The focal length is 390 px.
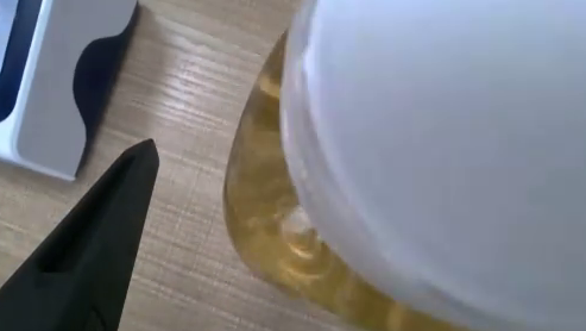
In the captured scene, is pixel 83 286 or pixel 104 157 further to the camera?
pixel 104 157

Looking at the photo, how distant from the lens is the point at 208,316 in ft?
0.611

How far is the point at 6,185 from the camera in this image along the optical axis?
19.6cm

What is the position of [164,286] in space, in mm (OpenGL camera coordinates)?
(-63, -60, -188)

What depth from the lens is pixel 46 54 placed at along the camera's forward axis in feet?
0.526

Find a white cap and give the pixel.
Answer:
[470,136]

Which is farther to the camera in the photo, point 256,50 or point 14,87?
point 256,50

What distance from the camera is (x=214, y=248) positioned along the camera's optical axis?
0.627 ft

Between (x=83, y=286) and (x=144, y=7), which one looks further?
(x=144, y=7)

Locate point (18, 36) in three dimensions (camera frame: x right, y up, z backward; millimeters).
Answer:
(-110, 52, -151)

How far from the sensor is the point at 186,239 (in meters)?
0.191

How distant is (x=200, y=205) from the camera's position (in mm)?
194

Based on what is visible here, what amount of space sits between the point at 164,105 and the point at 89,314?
14.5 centimetres

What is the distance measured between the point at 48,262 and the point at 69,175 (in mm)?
131

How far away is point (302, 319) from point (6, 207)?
0.162 m

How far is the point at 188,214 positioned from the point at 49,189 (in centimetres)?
7.5

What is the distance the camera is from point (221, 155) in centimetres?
19.8

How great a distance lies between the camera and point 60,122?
6.96 inches
